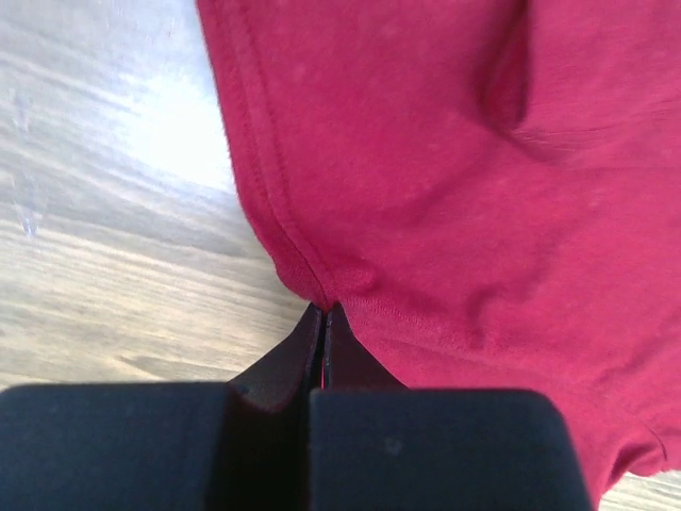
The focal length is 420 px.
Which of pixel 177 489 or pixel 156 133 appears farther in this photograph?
pixel 156 133

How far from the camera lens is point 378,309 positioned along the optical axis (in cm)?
17.1

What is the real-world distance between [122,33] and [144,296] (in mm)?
97

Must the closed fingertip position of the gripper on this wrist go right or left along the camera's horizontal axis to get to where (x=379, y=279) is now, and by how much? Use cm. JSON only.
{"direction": "right", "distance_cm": 2.1}

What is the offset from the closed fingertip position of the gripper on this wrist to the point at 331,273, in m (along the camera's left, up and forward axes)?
(-0.002, 0.014, 0.014)

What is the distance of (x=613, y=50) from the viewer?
0.373 feet

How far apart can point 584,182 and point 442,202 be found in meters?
0.053

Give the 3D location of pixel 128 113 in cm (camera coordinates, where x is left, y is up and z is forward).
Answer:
(7.1, 4.9, 13.7)

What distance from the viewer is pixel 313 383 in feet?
0.261

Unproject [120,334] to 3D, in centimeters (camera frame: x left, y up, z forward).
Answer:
(9.8, -3.2, 18.1)

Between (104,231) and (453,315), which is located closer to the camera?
(104,231)

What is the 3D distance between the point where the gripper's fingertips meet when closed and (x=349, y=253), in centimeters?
2.7

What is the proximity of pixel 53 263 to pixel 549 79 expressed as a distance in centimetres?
18.6

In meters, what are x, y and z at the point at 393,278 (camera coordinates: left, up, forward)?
(-0.020, -0.007, 0.169)

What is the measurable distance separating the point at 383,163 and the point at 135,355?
0.139m

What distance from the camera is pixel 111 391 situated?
34mm

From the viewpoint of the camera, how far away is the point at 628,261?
0.554 feet

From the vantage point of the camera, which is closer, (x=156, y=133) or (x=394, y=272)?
(x=156, y=133)

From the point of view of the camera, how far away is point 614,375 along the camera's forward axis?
0.200 metres

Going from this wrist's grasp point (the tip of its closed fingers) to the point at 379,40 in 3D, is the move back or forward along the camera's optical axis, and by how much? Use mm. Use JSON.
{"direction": "back", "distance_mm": 24}

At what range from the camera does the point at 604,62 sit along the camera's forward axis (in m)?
0.114

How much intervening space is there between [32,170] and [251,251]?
3.18 inches

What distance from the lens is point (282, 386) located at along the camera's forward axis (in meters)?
0.077

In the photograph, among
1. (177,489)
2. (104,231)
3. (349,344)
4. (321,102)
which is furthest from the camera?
(104,231)

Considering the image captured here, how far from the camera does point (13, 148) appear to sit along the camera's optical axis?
0.141m

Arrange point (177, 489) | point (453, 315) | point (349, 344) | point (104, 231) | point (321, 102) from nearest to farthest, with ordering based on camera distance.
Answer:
1. point (177, 489)
2. point (349, 344)
3. point (321, 102)
4. point (104, 231)
5. point (453, 315)

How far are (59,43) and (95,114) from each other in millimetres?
21
